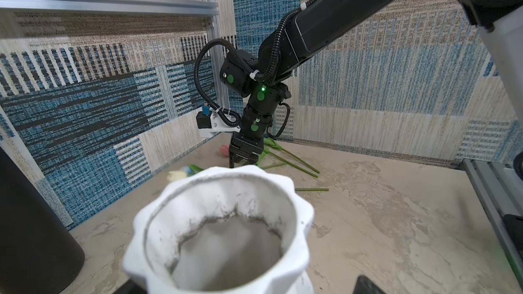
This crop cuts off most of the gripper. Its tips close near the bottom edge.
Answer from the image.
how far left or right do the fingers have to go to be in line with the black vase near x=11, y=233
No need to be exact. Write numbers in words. Left: thirty centimetres
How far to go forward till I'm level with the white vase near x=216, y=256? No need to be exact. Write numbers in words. Three centimetres
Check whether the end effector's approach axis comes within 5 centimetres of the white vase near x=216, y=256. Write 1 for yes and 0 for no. 1
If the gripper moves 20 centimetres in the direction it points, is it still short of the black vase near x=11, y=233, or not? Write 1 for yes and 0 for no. 0
